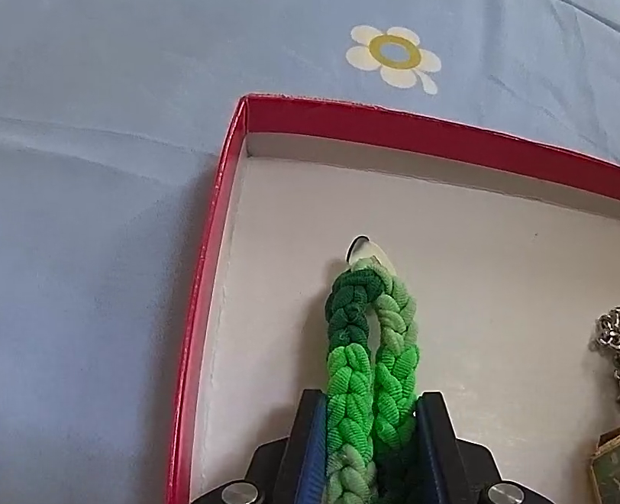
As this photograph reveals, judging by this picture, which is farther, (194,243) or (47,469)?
(194,243)

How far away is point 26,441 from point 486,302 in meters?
0.16

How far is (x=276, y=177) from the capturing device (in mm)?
165

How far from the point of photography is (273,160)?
167 mm

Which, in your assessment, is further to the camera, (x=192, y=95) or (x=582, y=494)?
(x=192, y=95)

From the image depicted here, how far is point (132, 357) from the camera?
132mm

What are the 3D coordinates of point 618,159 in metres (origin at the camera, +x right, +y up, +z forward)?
(0.153, 0.050, 0.198)

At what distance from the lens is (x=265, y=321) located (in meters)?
0.14

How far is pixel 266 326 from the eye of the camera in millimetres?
139

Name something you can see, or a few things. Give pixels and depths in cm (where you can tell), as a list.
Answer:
- green braided band (369, 388)
- red box (209, 273): 13.0 cm

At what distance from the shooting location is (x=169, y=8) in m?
0.21

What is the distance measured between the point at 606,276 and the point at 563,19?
19.3cm

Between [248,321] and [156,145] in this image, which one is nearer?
[248,321]

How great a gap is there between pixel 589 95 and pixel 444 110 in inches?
3.87

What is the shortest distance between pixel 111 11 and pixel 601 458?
11.58 inches

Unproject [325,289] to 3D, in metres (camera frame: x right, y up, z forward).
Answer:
(0.005, -0.012, 0.147)

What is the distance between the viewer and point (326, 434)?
0.11m

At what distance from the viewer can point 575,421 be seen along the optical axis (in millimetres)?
133
